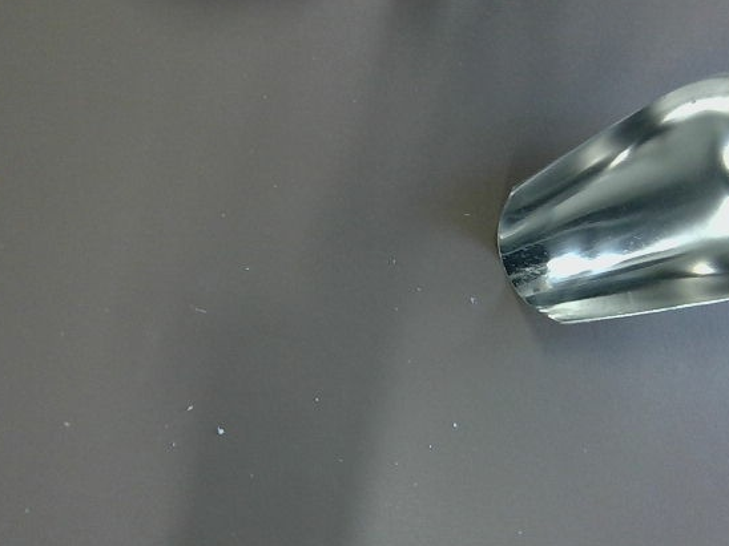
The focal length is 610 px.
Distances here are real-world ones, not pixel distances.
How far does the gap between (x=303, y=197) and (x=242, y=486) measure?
0.149 meters

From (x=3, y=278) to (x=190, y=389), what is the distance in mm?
114

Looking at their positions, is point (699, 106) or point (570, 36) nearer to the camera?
point (699, 106)

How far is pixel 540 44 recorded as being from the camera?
30.7 centimetres

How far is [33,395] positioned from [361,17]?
10.04 inches

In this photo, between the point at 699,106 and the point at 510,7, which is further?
the point at 510,7

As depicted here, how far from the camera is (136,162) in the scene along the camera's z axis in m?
0.320

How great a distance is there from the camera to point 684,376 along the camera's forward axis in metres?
0.296

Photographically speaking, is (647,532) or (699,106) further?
(647,532)

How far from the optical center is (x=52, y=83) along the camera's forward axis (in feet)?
1.067

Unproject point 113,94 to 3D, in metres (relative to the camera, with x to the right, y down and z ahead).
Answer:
(-0.129, -0.092, 0.323)

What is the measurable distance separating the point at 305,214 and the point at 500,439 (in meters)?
0.148

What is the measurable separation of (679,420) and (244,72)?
27.9cm

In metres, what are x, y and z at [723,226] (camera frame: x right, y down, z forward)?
(0.162, -0.021, 0.272)

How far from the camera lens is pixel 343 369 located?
308mm

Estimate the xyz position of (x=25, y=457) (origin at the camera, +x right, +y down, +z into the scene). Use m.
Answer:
(-0.172, 0.094, 0.319)

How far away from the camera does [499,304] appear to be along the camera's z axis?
304 mm

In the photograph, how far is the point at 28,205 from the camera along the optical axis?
32.4 cm

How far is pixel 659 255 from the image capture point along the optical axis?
0.913ft

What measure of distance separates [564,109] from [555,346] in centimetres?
11.9

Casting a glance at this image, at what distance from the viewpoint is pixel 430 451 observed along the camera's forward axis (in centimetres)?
30.4
